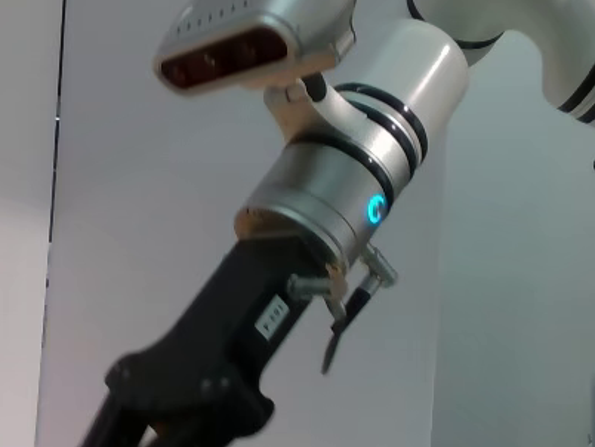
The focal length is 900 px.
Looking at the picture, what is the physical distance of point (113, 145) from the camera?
36.57 inches

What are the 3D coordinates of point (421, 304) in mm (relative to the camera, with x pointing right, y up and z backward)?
(119, -78, -877)

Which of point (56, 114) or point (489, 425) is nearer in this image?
point (56, 114)

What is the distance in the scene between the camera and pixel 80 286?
3.014 feet

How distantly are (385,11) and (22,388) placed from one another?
0.516 metres

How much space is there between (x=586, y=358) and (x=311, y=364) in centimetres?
199.2

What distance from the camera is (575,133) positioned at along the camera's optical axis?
272.1 centimetres

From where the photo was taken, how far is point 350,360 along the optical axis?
0.877 metres

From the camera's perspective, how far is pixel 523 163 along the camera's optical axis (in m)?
2.735

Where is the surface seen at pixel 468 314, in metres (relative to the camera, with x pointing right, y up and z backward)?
(0.509, -0.273, -2.711)

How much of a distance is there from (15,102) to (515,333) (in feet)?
6.885

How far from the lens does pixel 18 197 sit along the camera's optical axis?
864 millimetres

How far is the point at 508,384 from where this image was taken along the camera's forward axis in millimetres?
2686

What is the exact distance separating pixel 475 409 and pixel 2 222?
82.32 inches

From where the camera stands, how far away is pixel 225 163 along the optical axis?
0.911 metres

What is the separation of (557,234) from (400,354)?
1.954 metres

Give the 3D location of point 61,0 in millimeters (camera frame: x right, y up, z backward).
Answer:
(-245, 231, -945)

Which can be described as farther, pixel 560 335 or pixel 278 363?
pixel 560 335

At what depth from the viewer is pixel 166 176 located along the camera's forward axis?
0.918 metres

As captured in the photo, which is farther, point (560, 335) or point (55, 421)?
point (560, 335)

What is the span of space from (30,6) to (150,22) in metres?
0.120
